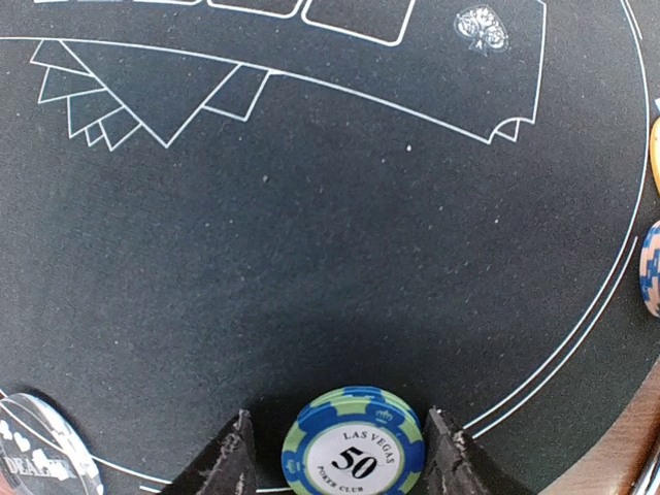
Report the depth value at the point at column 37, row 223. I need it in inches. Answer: 3.7 inches
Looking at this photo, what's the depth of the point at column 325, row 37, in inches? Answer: 3.8 inches
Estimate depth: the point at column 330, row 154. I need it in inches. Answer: 3.8 inches
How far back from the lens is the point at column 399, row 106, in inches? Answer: 3.8 inches
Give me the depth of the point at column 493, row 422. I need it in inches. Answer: 3.7 inches
